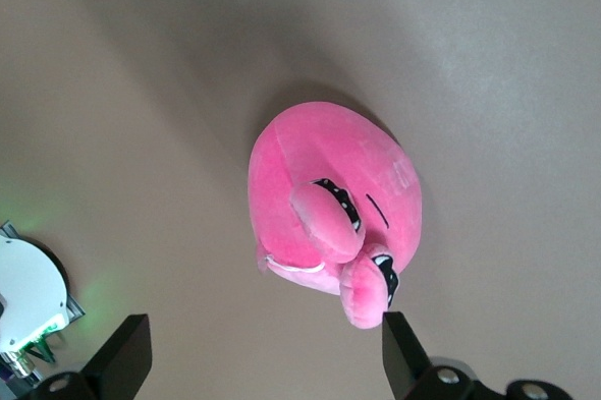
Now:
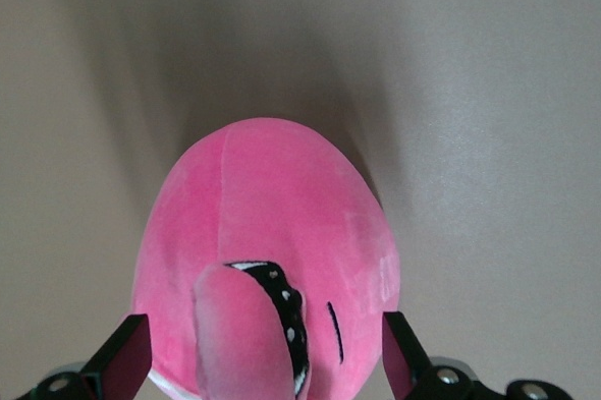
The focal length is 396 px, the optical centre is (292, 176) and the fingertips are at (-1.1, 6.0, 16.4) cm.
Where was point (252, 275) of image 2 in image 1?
[315, 183]
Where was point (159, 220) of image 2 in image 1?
[256, 187]
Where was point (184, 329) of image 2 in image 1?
[293, 236]
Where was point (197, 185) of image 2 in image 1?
[269, 159]
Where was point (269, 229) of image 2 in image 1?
[318, 166]
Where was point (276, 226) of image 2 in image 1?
[321, 163]
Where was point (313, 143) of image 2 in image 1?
[327, 109]
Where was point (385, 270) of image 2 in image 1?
[399, 169]
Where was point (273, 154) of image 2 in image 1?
[305, 124]
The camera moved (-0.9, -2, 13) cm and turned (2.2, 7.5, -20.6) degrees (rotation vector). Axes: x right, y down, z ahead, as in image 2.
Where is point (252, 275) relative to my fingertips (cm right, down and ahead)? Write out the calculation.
Match in image 1: (315, 183)
Lens distortion: small
Without the rotation = (315, 183) rotated by (-2.2, -7.5, 20.6) degrees = (258, 196)
Shift in y = 196 - 275 = -79 px
Pixels from centre = 196 - 176 = 20 px
Depth = (focal length * move down - pixels from centre * move ahead) / shift = (396 * (-2) - 20 * 13) / (-79) = (-792 - 260) / (-79) = -1052 / (-79) = 13.3 cm
Right of the camera = (x - centre x) * depth / focal length = (252 - 292) * 13.3 / 396 = -1.3 cm
Down from the camera = (y - centre y) * depth / focal length = (275 - 176) * 13.3 / 396 = 3.3 cm
From the fingertips = (right, down, depth) - fingertips = (-1.3, 3.3, 13.3) - (-1.1, 6.0, 16.4) = (-0.2, -2.7, -3.1) cm
Would closing now pinch that exact spot? no
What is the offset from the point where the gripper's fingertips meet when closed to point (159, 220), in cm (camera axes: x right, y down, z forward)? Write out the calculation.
Match in image 1: (256, 187)
Lens distortion: small
Without the rotation = (256, 187) rotated by (-2.2, -7.5, 20.6) degrees = (199, 179)
Shift in y = 179 - 220 = -41 px
Pixels from centre = 179 - 176 = 3 px
Depth = (focal length * move down - pixels from centre * move ahead) / shift = (396 * (-2) - 3 * 13) / (-41) = (-792 - 39) / (-41) = -831 / (-41) = 20.3 cm
Right of the camera = (x - centre x) * depth / focal length = (159 - 292) * 20.3 / 396 = -6.8 cm
Down from the camera = (y - centre y) * depth / focal length = (220 - 176) * 20.3 / 396 = 2.3 cm
From the fingertips = (right, down, depth) - fingertips = (-6.8, 2.3, 20.3) - (-1.1, 6.0, 16.4) = (-5.7, -3.7, 3.9) cm
Would closing now pinch that exact spot? no
